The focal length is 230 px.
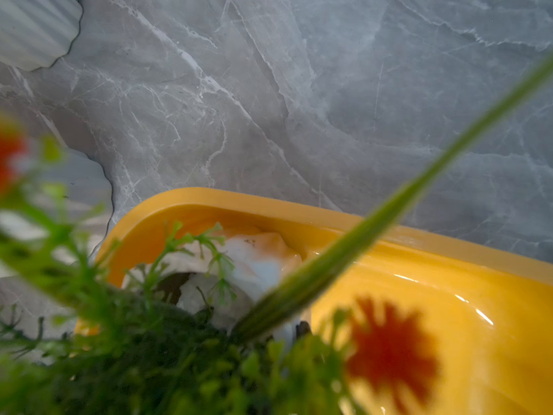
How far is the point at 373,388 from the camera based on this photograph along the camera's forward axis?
0.504 feet

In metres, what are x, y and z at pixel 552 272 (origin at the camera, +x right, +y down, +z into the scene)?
(0.110, 0.024, 0.088)

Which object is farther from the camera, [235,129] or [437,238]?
[235,129]

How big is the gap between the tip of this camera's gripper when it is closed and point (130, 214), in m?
0.09

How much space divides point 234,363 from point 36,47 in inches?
11.08

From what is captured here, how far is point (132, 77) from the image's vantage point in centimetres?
20.6

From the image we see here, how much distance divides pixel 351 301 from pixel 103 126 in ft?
0.79

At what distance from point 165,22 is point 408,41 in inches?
8.02

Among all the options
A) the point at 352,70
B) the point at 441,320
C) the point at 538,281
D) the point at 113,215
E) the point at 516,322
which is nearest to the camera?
the point at 538,281

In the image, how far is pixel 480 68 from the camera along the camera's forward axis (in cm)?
16.5

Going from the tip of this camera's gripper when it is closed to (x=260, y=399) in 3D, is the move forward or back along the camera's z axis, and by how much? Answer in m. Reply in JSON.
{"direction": "back", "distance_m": 0.033}

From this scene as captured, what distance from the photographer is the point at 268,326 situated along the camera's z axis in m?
0.10

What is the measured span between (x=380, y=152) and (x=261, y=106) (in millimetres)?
100

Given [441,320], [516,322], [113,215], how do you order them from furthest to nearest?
[113,215], [441,320], [516,322]

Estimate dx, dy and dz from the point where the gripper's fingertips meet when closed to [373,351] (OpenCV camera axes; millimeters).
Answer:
(60, 41, 59)

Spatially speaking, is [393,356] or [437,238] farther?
[393,356]

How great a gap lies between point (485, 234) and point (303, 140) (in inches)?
5.66

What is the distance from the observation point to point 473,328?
145 millimetres

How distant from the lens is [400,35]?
17.5 cm

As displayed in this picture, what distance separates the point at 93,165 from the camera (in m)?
0.20

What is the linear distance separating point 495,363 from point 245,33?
282 mm

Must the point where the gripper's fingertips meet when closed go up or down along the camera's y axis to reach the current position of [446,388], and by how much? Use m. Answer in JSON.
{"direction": "down", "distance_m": 0.061}

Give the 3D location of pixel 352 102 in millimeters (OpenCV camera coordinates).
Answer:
(59, -76, 177)

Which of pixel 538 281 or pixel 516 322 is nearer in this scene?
pixel 538 281

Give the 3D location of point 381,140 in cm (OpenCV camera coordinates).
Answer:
(8.0, -4.7, 17.2)

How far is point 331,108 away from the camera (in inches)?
7.05

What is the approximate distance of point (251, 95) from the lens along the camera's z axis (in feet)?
0.62
